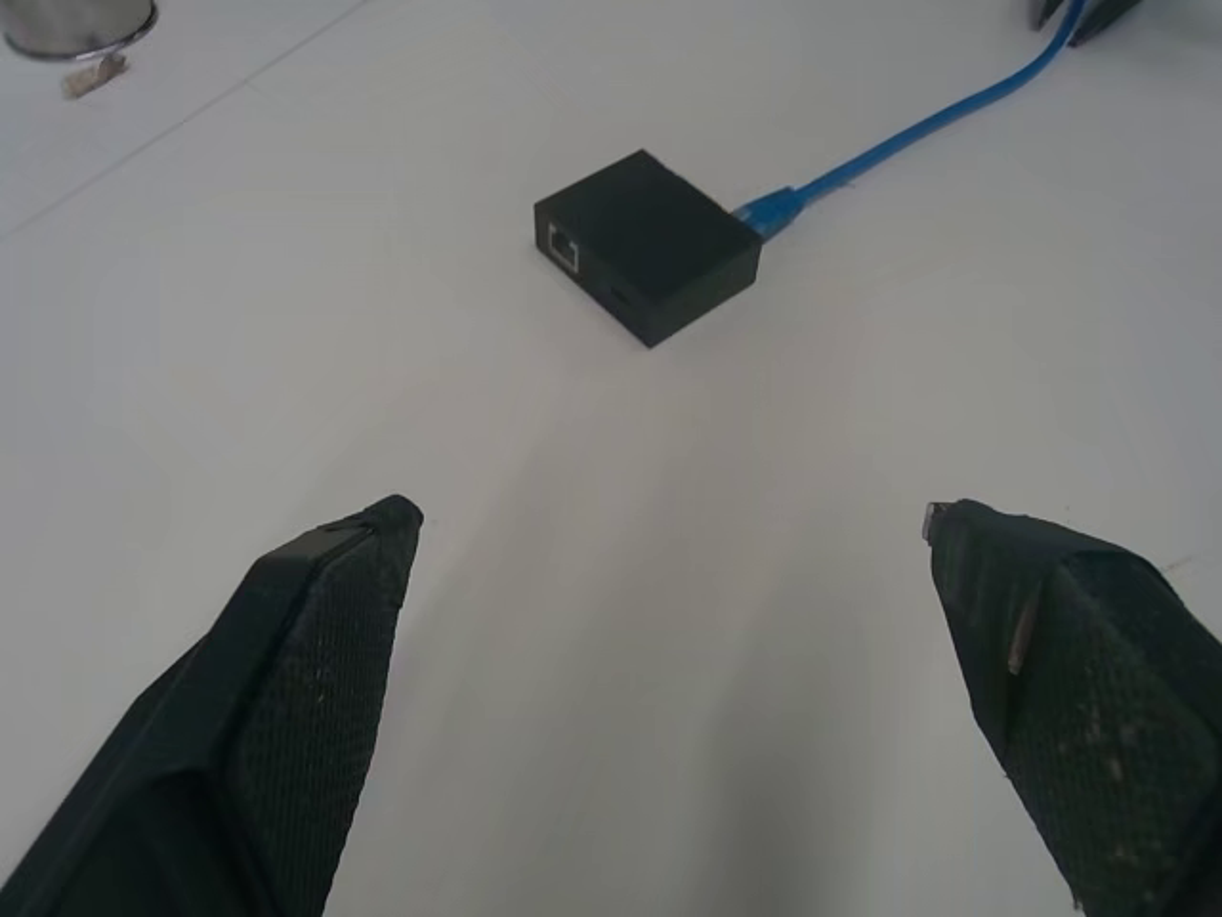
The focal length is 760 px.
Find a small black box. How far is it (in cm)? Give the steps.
Position in the image: (642, 239)
Edge pixels: (579, 181), (718, 304)
Size in pixels = sqrt((718 - 579)^2 + (304 - 181)^2) = 186 px
Real size ≈ 5.8 cm
Depth = focal length * real size / size in pixels = 760 * 5.8 / 186 = 23.7 cm
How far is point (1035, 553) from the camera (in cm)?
7.7
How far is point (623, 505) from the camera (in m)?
0.189
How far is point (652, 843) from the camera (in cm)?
14.6
